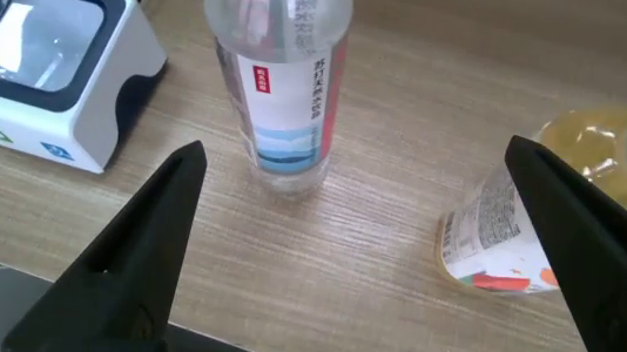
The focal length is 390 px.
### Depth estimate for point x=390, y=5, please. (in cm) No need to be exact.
Looks like 35 centimeters.

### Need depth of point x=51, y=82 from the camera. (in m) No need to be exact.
About 0.24 meters from the camera.

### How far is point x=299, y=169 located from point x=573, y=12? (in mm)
324 millimeters or so.

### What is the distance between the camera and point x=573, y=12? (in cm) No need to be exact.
35 centimeters.

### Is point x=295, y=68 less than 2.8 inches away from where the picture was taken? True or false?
False

